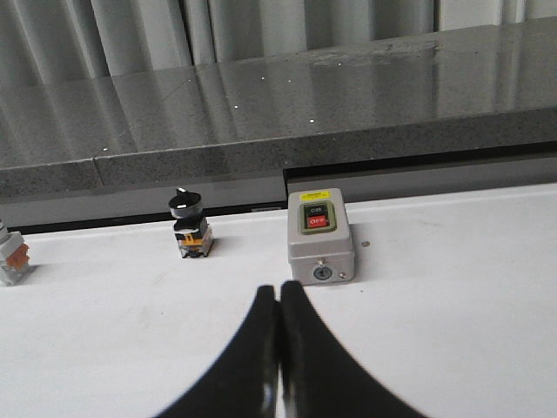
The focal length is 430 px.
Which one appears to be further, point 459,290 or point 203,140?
point 203,140

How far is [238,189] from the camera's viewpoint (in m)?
0.533

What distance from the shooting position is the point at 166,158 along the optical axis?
1.658 ft

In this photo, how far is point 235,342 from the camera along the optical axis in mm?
83

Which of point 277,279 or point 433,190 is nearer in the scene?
point 277,279

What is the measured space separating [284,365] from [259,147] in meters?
0.414

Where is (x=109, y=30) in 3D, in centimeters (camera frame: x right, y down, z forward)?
(-40.6, -41.2, 105.5)

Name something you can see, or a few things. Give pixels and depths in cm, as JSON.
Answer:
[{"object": "grey switch box", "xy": [320, 238], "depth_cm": 37.4}]

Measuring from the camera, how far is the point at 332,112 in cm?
54.8

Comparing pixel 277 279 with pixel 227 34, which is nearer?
pixel 277 279

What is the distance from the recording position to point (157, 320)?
0.385m

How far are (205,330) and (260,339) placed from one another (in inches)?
11.83

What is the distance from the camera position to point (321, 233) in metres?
0.380

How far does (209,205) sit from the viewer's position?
54.8cm

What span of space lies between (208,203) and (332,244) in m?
0.223

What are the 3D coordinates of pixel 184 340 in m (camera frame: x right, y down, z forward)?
(-0.075, 0.118, 0.358)

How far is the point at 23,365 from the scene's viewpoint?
0.358m
